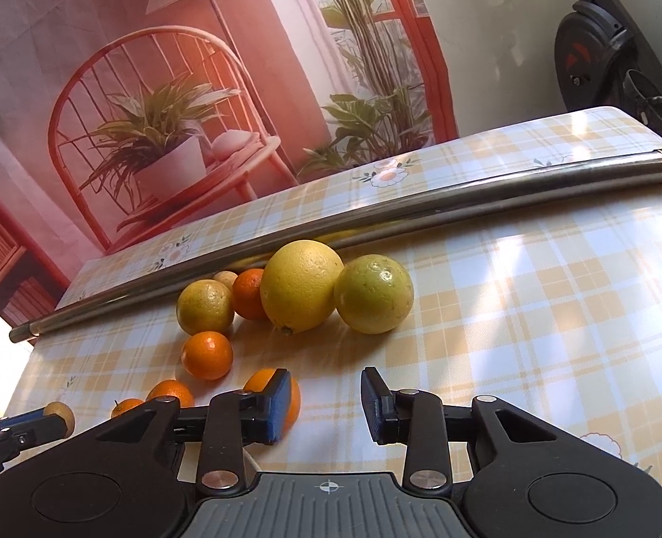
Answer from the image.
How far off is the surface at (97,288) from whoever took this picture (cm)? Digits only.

44.9

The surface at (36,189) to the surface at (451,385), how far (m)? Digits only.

0.721

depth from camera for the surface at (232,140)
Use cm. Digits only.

64.8

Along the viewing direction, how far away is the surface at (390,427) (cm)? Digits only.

9.3

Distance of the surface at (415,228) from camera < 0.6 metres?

yes

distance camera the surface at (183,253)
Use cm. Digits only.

40.3

